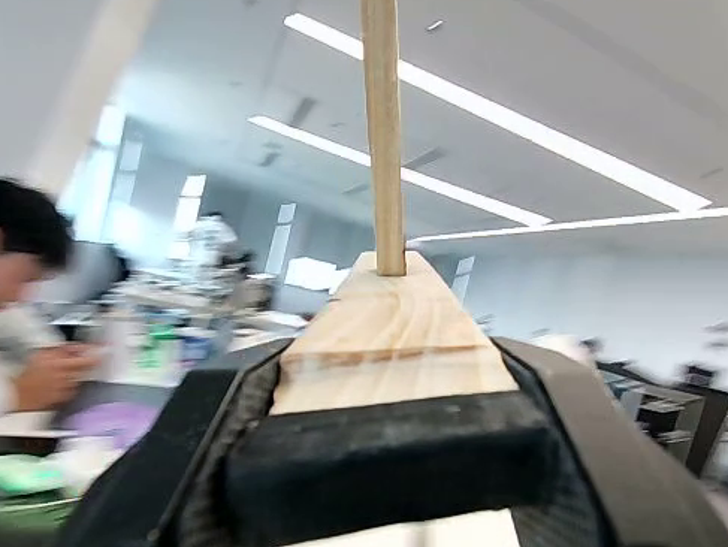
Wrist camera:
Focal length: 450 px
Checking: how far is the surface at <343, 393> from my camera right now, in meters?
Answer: 0.068
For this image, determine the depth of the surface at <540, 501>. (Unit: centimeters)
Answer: 5.8
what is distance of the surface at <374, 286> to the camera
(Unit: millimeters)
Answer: 109
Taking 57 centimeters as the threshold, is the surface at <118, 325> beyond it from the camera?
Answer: yes
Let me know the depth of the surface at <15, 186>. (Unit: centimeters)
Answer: 98.7
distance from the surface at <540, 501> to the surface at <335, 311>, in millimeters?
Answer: 55
